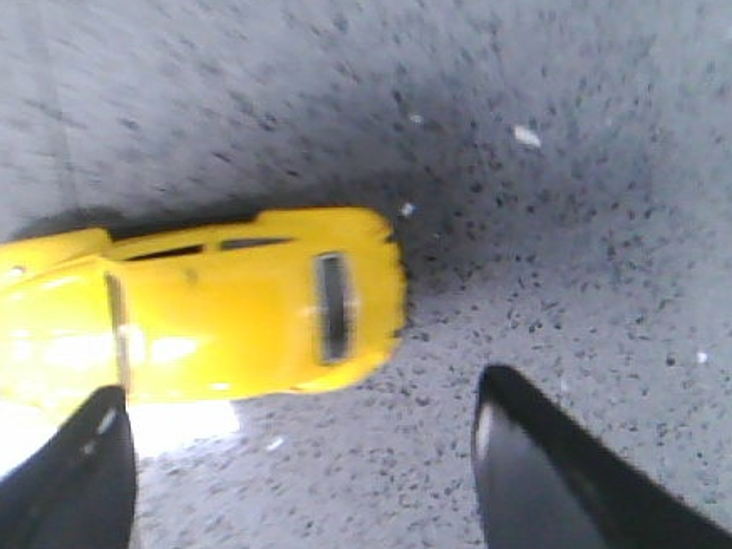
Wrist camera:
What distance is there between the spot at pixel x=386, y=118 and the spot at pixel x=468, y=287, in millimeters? approximately 52 millimeters
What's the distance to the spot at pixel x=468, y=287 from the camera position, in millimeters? approximately 231 millimeters
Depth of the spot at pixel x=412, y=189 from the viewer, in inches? approximately 8.9 inches
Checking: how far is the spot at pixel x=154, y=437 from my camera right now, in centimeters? approximately 22.4 centimeters
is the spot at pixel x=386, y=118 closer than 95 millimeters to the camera no
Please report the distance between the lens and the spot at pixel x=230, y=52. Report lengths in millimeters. approximately 214 millimeters
